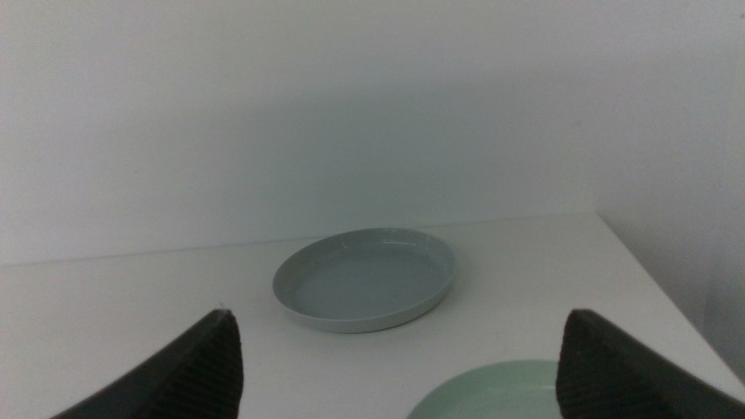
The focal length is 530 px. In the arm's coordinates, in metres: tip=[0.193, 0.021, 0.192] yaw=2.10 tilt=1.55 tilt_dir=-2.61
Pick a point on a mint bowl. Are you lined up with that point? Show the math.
Mint bowl: at (501, 393)
Spot straight below the gripper: below the image
Gap right in the image ~ 0.067 m
Gap up in the image ~ 0.208 m
Image right, in the arm's axes = (cos(yaw), sin(yaw)) = (cos(2.10), sin(2.10)) = (-0.505, 0.863)
Image up, in the arm's axes = (-sin(yaw), cos(yaw)) = (-0.863, -0.505)
Move = gap right * image right + gap up * image up = 0.067 * (-0.505, 0.863) + 0.208 * (-0.863, -0.505) = (-0.213, -0.047) m
New position = tip + move = (0.193, 0.021) + (-0.213, -0.047) = (-0.020, -0.026) m
Distance to move = sqrt((-0.213)**2 + (-0.047)**2) = 0.218 m
Lined up (within 0.02 m)? 0.218 >= 0.02, so no
